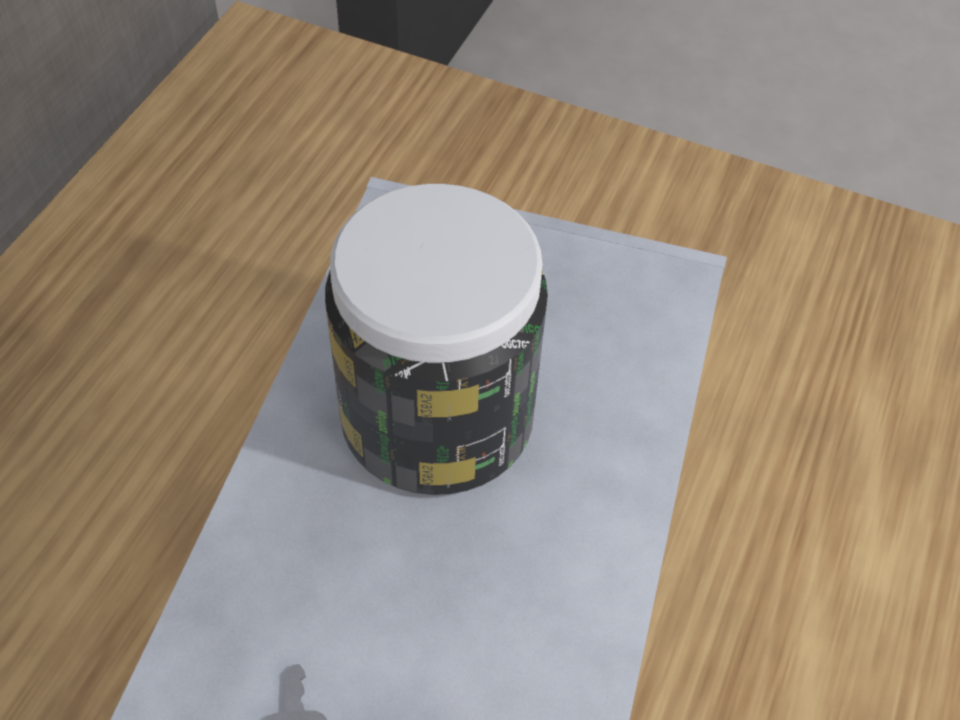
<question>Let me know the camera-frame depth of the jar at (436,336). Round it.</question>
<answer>roughly 0.40 m</answer>
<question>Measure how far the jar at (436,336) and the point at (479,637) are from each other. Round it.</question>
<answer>roughly 0.13 m</answer>
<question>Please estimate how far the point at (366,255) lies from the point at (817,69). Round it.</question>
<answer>roughly 1.76 m</answer>
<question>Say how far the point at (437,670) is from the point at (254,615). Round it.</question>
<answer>roughly 0.08 m</answer>
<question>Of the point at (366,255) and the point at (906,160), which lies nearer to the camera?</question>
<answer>the point at (366,255)</answer>
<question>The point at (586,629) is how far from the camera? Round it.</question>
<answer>roughly 0.46 m</answer>
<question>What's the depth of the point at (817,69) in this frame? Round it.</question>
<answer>roughly 2.00 m</answer>
